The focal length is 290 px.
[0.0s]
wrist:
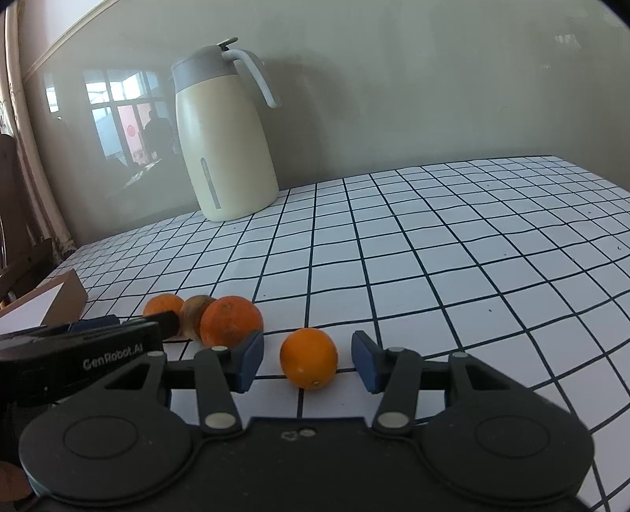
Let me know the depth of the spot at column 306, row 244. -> I'd say 306 mm.
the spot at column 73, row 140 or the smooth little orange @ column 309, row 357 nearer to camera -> Should be the smooth little orange @ column 309, row 357.
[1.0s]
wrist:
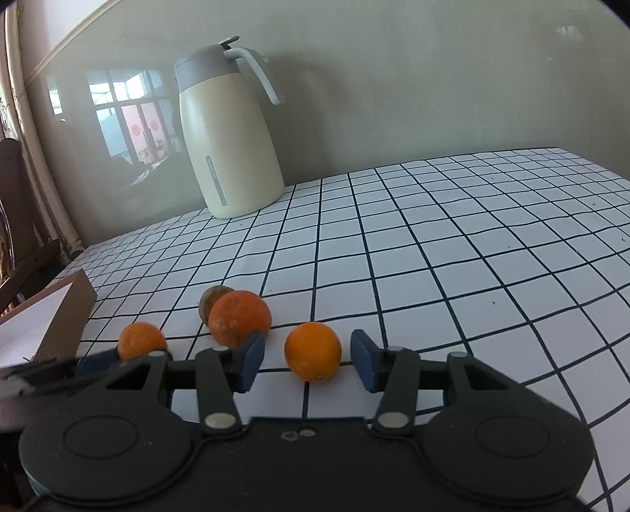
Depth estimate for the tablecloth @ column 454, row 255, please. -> Approximately 224 mm.
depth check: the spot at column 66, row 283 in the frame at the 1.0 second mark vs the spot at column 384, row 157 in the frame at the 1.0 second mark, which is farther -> That would be the spot at column 384, row 157 in the frame at the 1.0 second mark.
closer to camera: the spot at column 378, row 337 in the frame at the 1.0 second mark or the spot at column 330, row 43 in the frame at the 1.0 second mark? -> It's the spot at column 378, row 337 in the frame at the 1.0 second mark.
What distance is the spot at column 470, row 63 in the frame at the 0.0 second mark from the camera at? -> The depth is 384 mm.
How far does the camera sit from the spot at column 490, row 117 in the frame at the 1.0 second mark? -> 429 mm from the camera.
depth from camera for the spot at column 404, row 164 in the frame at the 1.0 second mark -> It's 471 mm away.
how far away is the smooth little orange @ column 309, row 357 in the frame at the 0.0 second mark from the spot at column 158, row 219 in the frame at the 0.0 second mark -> ~579 mm
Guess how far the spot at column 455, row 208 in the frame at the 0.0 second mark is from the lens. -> The spot at column 455, row 208 in the frame at the 0.0 second mark sits about 306 mm away.
